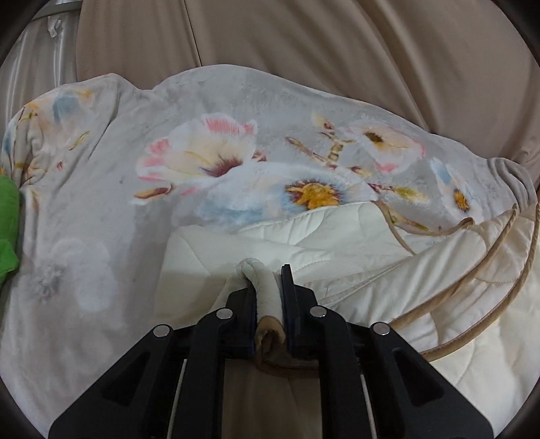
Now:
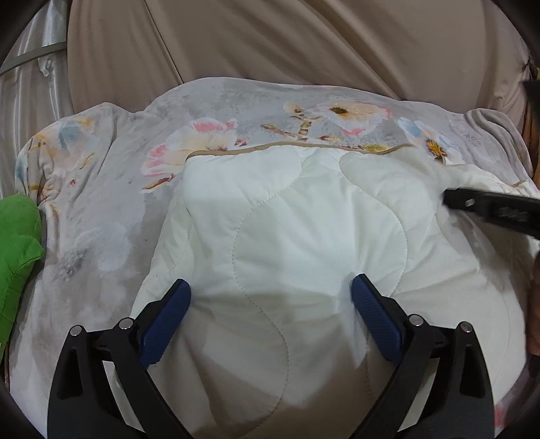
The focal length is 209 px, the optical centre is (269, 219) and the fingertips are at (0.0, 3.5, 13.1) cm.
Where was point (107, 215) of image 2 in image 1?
[90, 225]
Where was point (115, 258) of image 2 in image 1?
[96, 295]
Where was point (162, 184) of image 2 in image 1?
[158, 197]
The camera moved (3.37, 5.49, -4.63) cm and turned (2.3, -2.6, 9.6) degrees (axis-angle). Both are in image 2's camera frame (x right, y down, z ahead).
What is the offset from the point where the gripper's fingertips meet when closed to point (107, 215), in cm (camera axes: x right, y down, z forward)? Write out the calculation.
Match in image 1: (90, 225)
Lens distortion: too large to triangulate
Estimated depth ~ 23.4 cm
Right of the camera ~ -23.4 cm
Down from the camera ~ -0.5 cm
Offset = (right, down, depth) - fingertips = (-23.4, -0.5, 23.4) - (0.0, 3.5, 13.1) = (-23.4, -4.0, 10.3) cm
Would the fingertips close on that exact spot? no
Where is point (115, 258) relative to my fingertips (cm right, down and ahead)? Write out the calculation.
Match in image 1: (96, 295)
Lens distortion: too large to triangulate
Estimated depth ~ 17.8 cm
Right of the camera ~ -16.8 cm
Down from the camera ~ 4.2 cm
Offset = (right, down, depth) - fingertips = (-16.8, 4.2, 17.8) - (0.0, 3.5, 13.1) = (-16.8, 0.7, 4.7) cm
Would the fingertips close on that exact spot? no
